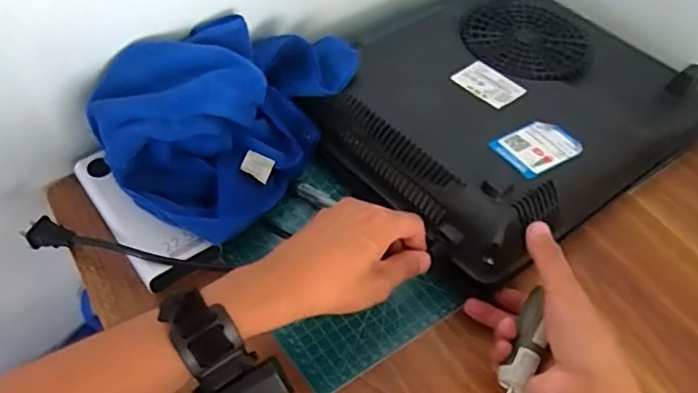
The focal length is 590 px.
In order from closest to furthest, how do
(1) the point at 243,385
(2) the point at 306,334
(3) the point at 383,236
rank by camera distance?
(1) the point at 243,385 → (3) the point at 383,236 → (2) the point at 306,334

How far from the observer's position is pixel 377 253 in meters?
0.388

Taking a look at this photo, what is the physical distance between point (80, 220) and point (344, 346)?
251mm

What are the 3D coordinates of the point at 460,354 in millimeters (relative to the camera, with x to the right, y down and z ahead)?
(82, 121, 458)

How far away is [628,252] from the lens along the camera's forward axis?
539mm

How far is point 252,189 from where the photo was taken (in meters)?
0.489

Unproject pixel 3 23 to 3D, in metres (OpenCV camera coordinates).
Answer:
(-0.291, -0.146, 0.468)

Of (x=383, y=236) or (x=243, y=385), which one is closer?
(x=243, y=385)

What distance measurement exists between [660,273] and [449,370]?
0.694 feet

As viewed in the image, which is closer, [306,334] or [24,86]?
[306,334]

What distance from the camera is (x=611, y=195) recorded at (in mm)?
527

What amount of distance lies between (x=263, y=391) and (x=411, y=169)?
22.7 cm

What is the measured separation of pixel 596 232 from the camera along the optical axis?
0.548m

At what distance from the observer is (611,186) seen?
1.707 feet

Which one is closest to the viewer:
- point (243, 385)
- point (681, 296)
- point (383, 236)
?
point (243, 385)

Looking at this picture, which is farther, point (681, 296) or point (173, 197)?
point (681, 296)

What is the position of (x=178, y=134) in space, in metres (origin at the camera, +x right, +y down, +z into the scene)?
(-0.129, -0.046, 0.430)

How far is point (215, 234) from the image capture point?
457 mm

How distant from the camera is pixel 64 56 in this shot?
0.560 metres

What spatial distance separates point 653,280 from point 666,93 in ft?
0.616

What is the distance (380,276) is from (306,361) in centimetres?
9.9

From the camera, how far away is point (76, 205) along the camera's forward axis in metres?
0.494

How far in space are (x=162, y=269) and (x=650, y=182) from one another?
1.500ft
